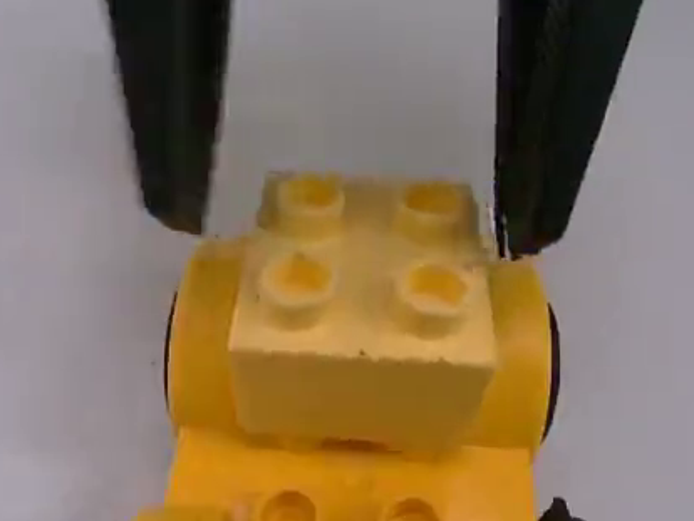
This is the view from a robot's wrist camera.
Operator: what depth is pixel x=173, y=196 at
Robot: Depth: 7.8 centimetres.
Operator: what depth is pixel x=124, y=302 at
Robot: Depth: 13.4 centimetres.
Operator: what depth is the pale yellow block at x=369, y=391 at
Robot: Depth: 8.1 centimetres.
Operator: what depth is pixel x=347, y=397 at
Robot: Depth: 8.3 centimetres.
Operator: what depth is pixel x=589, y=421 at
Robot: Depth: 12.3 centimetres.
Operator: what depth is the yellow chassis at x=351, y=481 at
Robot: Depth: 8.9 centimetres.
